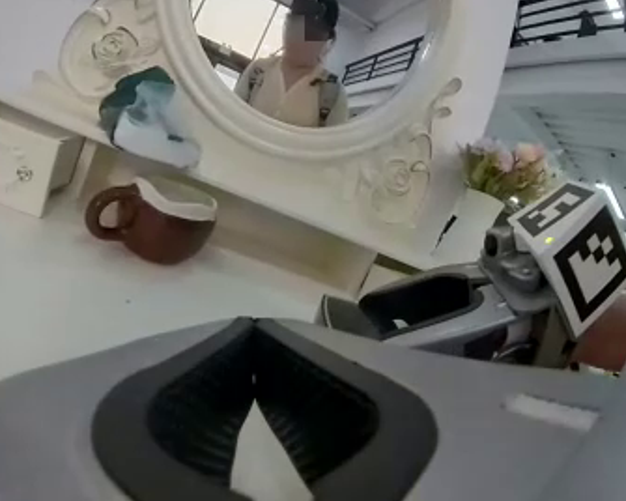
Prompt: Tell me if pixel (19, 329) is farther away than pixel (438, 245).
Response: no

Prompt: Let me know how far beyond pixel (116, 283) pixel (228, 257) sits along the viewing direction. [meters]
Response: Depth difference is 0.159 m.

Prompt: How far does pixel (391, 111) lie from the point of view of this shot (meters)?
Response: About 0.438 m.

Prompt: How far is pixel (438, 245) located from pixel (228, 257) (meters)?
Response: Estimated: 0.430 m.

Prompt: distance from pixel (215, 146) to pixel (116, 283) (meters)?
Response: Roughly 0.260 m.

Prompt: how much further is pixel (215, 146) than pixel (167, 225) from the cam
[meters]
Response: Estimated 0.155 m.

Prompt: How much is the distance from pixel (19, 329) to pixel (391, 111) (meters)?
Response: Looks like 0.524 m.

